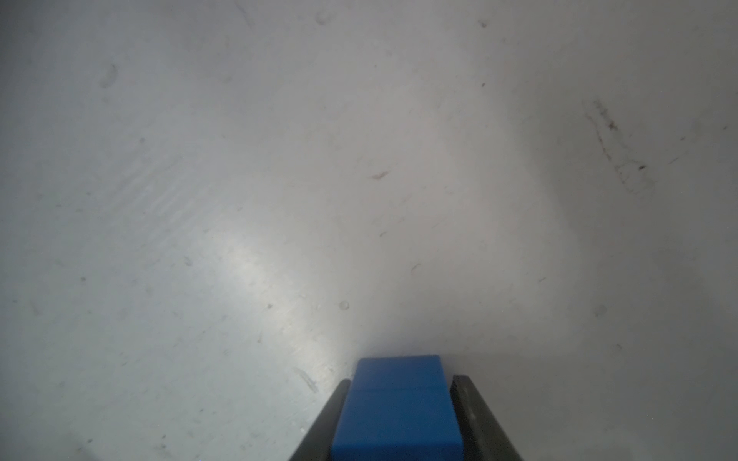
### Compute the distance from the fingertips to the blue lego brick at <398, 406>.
~2.1 cm

